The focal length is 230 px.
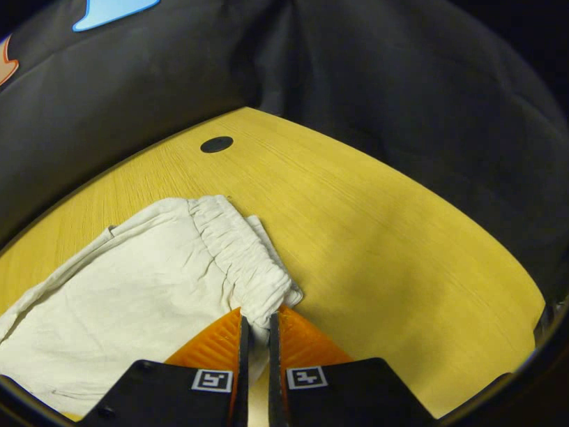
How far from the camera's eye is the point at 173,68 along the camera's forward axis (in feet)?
0.848

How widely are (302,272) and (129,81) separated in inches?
14.81

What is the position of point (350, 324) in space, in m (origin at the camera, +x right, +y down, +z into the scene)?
(0.052, 0.092, 0.143)

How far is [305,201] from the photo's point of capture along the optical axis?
23.8 centimetres

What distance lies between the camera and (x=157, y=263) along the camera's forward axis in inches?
7.20

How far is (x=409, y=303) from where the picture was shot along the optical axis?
0.493ft

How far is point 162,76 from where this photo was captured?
0.255 metres

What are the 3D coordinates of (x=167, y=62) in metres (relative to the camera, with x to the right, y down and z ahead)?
(-0.175, -0.280, 0.243)

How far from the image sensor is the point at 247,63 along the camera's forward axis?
361 millimetres

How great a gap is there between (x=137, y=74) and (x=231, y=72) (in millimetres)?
189

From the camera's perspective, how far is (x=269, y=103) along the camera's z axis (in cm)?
47.2

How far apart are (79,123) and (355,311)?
0.429 m

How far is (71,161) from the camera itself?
0.729ft

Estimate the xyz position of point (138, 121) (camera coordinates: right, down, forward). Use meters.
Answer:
(-0.237, -0.178, 0.284)

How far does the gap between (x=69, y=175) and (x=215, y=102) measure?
31.5 cm

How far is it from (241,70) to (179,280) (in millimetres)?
443

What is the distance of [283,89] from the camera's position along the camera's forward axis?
46.5 centimetres

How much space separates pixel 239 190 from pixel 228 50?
0.326 m
